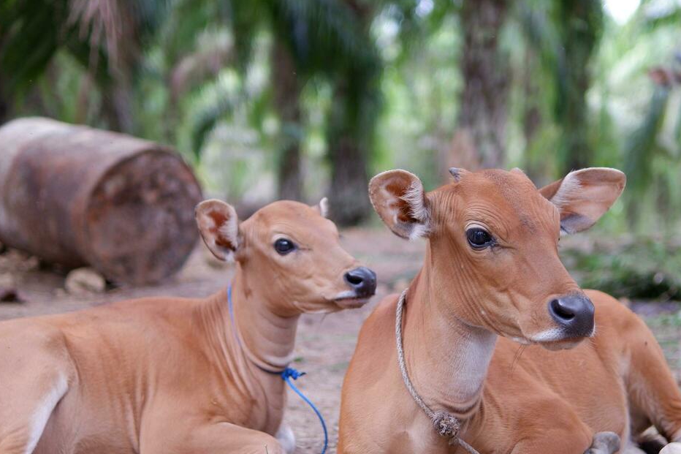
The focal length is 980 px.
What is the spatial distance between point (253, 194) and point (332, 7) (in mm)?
24546

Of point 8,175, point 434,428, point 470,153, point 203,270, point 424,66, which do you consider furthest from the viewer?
point 424,66

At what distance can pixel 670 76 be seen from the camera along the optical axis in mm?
12278

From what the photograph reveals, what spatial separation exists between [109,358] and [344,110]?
12320 millimetres

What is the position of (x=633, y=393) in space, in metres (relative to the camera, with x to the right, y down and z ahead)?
(1.45, 0.82, 4.72)

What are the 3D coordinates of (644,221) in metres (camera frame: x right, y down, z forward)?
(8.18, -0.14, 25.92)

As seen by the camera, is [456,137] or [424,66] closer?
[456,137]

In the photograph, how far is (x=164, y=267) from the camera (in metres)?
9.05

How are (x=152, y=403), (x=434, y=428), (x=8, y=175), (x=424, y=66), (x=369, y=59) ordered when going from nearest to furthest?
1. (x=434, y=428)
2. (x=152, y=403)
3. (x=8, y=175)
4. (x=369, y=59)
5. (x=424, y=66)

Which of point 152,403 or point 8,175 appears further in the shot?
point 8,175

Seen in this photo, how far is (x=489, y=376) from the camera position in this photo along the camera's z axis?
13.2ft

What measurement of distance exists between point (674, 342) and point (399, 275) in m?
3.48

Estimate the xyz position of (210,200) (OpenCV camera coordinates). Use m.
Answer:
(-0.63, -0.13, 4.83)

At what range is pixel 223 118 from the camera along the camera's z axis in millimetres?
20614

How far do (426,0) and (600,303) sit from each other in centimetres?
1513

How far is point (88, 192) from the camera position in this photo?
8.29 meters

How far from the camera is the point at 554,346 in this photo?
10.6 feet

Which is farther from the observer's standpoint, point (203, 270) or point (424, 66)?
point (424, 66)

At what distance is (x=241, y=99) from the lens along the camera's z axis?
20.7m

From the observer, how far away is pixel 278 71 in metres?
17.8

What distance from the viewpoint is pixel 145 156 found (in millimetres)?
8809

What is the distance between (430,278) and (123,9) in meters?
5.23

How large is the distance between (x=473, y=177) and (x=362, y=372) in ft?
3.09
